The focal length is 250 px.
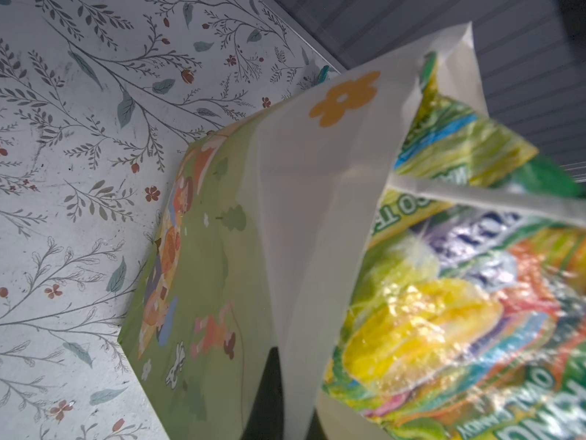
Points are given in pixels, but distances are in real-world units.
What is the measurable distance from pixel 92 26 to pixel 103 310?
0.926ft

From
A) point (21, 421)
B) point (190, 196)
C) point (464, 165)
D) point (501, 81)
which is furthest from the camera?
point (501, 81)

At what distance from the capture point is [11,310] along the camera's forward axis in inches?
8.12

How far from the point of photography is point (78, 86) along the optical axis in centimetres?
24.4

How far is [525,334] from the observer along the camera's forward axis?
0.247ft

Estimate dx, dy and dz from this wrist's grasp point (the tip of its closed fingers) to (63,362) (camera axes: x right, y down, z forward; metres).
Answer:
(-0.213, 0.075, 0.130)

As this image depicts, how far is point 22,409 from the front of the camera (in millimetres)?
206

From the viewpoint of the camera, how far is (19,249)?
0.693 ft

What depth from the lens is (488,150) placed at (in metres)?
0.07

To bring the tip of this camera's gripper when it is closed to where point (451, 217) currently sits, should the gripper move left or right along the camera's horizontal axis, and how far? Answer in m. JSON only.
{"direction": "right", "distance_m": 0.048}

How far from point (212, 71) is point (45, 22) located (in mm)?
168

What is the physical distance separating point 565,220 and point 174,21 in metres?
0.40

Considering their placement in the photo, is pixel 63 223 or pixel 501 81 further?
pixel 501 81

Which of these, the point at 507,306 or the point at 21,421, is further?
the point at 21,421

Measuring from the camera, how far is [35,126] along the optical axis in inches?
8.77

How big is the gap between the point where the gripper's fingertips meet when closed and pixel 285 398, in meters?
0.03

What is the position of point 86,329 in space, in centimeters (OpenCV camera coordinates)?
(-20.6, 10.2, 23.5)

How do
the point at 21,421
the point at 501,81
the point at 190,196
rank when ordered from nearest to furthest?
1. the point at 190,196
2. the point at 21,421
3. the point at 501,81

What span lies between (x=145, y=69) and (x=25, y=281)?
0.786ft

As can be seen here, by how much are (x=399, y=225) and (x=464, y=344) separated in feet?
0.14

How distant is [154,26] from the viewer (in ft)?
0.96

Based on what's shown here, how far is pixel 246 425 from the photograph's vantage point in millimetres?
62

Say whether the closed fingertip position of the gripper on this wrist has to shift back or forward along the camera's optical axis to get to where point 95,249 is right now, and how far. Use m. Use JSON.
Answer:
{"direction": "forward", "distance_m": 0.150}

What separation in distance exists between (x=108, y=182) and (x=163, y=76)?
13.8 cm

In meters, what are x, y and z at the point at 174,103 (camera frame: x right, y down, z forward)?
(-0.148, -0.135, 0.300)

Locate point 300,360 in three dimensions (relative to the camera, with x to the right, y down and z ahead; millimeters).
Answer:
(2, 36, 68)

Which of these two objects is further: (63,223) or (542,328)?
(63,223)
